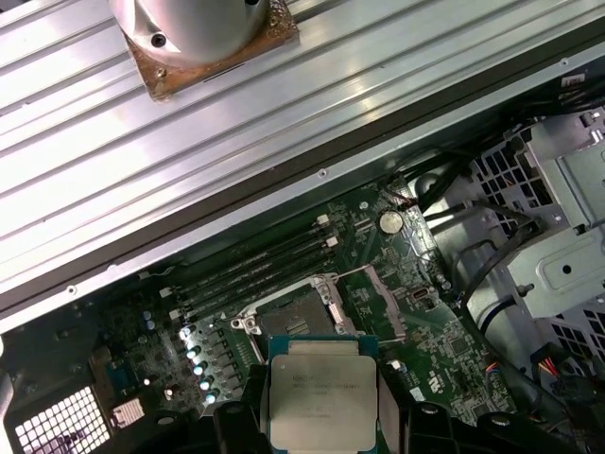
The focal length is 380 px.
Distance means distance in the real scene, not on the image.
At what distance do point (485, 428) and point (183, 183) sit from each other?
321mm

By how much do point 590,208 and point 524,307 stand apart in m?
0.080

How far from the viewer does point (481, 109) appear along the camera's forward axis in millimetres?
188

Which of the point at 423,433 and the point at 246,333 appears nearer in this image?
the point at 423,433

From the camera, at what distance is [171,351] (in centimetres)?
32.7

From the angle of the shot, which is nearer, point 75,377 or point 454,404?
point 75,377

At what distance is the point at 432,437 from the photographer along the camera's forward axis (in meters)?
0.094

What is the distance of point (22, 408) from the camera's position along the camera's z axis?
225 mm

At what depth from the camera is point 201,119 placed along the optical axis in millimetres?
364

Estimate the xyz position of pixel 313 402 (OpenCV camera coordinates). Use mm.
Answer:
(4, 67, 146)

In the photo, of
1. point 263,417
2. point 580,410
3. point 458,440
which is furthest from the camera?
point 580,410

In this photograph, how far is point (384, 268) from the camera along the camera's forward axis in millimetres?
331

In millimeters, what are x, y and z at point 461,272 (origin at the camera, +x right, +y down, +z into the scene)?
(146, 38, 343)

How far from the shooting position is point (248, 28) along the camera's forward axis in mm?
343

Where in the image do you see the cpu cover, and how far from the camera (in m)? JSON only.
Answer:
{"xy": [378, 308], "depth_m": 0.328}

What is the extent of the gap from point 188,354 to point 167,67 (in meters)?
0.267

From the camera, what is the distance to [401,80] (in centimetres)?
36.2

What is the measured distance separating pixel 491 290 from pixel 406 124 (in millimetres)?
223
